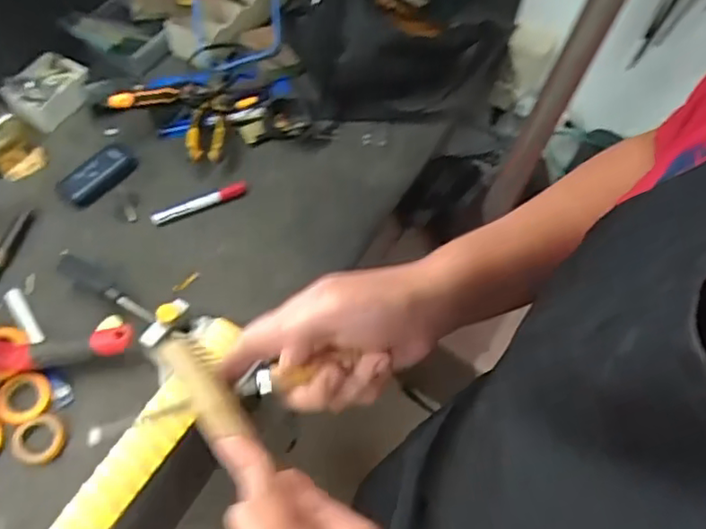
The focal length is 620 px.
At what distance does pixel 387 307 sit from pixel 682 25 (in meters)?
0.79

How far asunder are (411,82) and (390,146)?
10.7 centimetres

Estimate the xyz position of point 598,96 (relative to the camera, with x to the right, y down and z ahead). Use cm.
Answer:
(42.3, -29.0, 107.2)

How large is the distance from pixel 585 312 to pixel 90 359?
2.087 feet

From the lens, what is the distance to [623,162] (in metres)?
0.48

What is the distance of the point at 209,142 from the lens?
2.918 feet

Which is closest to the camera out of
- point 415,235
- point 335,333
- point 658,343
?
point 658,343

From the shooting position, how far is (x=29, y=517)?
2.209 ft

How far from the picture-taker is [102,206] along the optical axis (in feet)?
2.81

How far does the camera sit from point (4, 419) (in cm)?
69.9

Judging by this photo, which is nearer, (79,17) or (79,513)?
(79,513)

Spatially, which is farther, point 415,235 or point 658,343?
point 415,235

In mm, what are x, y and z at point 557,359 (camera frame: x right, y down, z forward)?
(89, 42, 272)

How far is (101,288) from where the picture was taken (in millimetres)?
770

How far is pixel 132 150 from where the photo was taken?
89.8 cm

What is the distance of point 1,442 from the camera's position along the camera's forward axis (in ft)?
2.24

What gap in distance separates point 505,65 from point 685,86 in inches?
11.25

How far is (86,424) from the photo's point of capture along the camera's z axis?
2.379 feet

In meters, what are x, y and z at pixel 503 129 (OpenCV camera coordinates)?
(0.312, -0.280, 1.286)

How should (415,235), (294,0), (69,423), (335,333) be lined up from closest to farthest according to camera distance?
1. (335,333)
2. (69,423)
3. (294,0)
4. (415,235)

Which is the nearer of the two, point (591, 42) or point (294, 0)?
point (591, 42)

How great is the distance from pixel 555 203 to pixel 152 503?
1.711ft

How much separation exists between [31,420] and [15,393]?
0.04m
